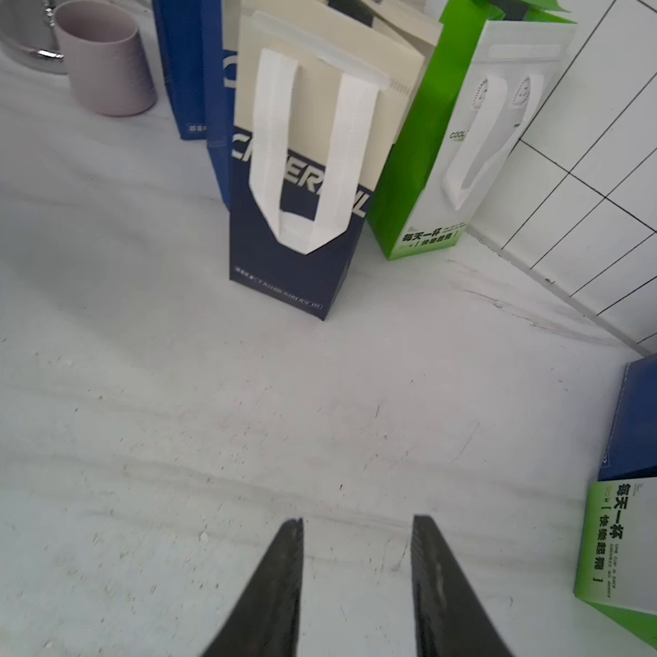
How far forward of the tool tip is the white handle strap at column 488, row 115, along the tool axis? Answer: Estimated 33 cm.
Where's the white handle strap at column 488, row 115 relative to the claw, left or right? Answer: Right!
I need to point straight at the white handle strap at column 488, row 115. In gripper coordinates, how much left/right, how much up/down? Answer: It's 12 cm right and 10 cm up.
